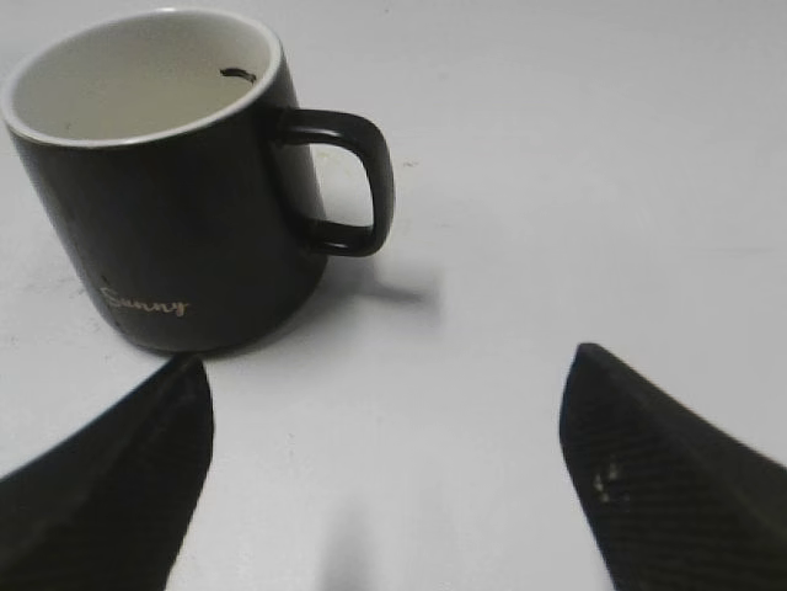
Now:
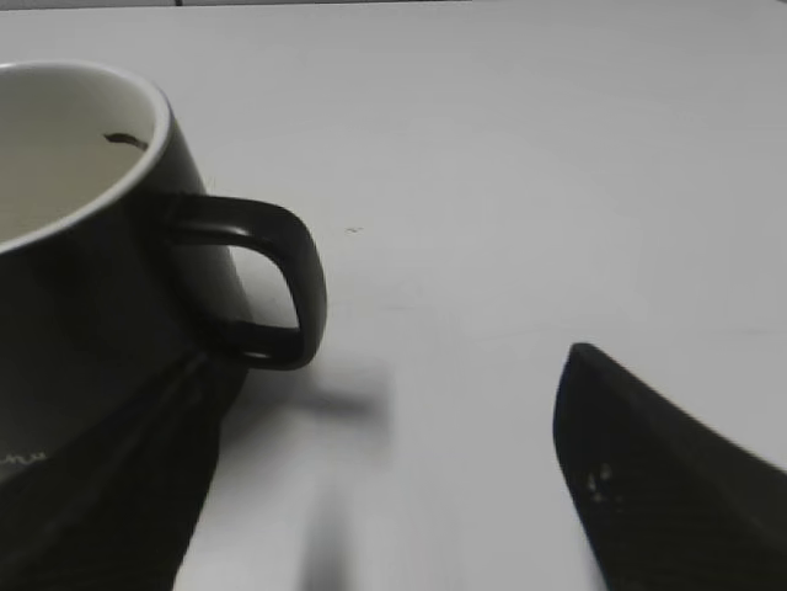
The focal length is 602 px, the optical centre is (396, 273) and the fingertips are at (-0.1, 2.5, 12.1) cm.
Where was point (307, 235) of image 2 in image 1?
[383, 142]
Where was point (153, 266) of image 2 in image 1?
[265, 162]
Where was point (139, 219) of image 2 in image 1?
[259, 125]
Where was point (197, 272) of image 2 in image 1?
[291, 177]
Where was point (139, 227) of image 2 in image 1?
[258, 131]
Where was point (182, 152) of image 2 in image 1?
[288, 79]
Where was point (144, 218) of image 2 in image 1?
[261, 124]
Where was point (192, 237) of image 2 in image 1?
[296, 138]
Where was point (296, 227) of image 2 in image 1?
[376, 135]
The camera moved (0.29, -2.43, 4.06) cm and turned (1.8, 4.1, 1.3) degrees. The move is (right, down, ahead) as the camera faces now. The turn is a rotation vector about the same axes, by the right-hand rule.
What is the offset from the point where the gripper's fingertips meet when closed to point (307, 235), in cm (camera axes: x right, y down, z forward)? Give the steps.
In image 1: (383, 142)
Lens distortion: small
With the camera's turn undone = (383, 142) rotated by (-1.8, -4.1, -1.3) degrees = (337, 162)
Parallax in y = 162 - 235 = -73 px
Pixels from centre = 162 - 273 = -111 px
Depth = (focal length × move down - pixels from centre × move ahead) / parallax = (602 × (-2.43) - (-111) × 4.06) / (-73) = (-1462.86 - (-450.66)) / (-73) = -1012.2 / (-73) = 13.9 cm
Right of the camera = (x - centre x) × depth / focal length = (307 - 396) × 13.9 / 602 = -2.1 cm
Down from the camera = (y - centre y) × depth / focal length = (235 - 273) × 13.9 / 602 = -0.9 cm
From the fingertips = (right, down, depth) - fingertips = (-2.1, -0.9, 13.9) - (-0.1, 2.5, 12.1) = (-2.0, -3.4, 1.8) cm
Would closing now pinch that exact spot? no
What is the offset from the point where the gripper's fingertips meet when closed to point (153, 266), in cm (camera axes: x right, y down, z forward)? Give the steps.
In image 1: (265, 162)
Lens distortion: small
With the camera's turn undone = (265, 162) rotated by (-1.8, -4.1, -1.3) degrees = (218, 183)
Parallax in y = 183 - 266 = -83 px
Pixels from centre = 183 - 273 = -90 px
Depth = (focal length × move down - pixels from centre × move ahead) / parallax = (602 × (-2.43) - (-90) × 4.06) / (-83) = (-1462.86 - (-365.4)) / (-83) = -1097.46 / (-83) = 13.2 cm
Right of the camera = (x - centre x) × depth / focal length = (153 - 396) × 13.2 / 602 = -5.3 cm
Down from the camera = (y - centre y) × depth / focal length = (266 - 273) × 13.2 / 602 = -0.2 cm
From the fingertips = (right, down, depth) - fingertips = (-5.3, -0.2, 13.2) - (-0.1, 2.5, 12.1) = (-5.2, -2.7, 1.1) cm
Would closing now pinch that exact spot? no
